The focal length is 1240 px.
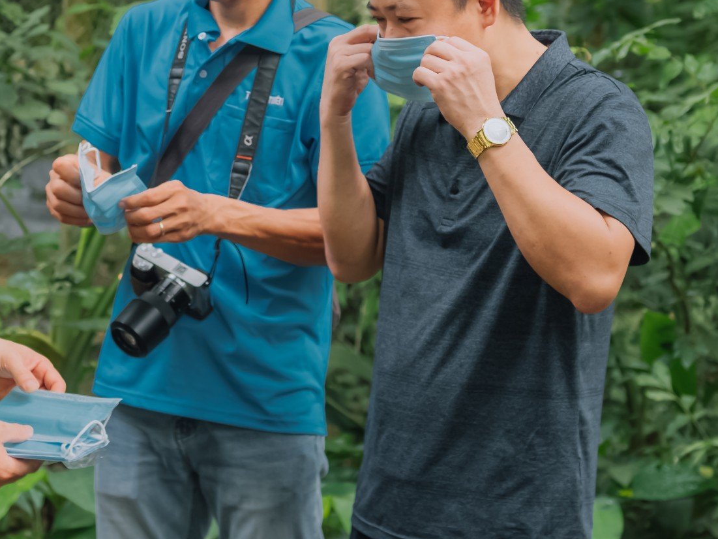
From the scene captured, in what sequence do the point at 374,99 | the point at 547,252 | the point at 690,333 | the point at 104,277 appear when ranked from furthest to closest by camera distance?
the point at 104,277, the point at 690,333, the point at 374,99, the point at 547,252

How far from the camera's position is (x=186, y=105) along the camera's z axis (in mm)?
2632

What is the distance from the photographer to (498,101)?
77.8 inches

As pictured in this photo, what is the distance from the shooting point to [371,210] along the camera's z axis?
89.9 inches

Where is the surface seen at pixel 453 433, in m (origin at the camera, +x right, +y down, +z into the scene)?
(0.15, 0.26, 2.03)

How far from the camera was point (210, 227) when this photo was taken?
238 cm

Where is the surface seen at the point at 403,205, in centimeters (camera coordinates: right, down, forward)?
(8, -11, 220)

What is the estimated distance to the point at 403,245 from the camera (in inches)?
85.1

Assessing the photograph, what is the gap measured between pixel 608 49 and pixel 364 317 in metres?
1.07

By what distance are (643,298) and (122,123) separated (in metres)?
1.75

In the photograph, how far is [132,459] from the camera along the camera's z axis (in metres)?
2.60

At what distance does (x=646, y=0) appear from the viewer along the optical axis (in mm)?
5007

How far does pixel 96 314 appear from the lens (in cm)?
347

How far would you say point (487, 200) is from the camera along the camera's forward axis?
2040 mm

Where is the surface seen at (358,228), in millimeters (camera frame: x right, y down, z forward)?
(-1, -76, 2269)

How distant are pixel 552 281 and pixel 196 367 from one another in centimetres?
95

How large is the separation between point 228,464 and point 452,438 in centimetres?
69

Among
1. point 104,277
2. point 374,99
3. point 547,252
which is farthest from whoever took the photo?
point 104,277

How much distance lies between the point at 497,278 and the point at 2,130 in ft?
8.46

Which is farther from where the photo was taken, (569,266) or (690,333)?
(690,333)

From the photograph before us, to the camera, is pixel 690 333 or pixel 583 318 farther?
pixel 690 333

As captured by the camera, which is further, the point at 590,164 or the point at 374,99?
the point at 374,99

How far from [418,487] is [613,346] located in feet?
5.62
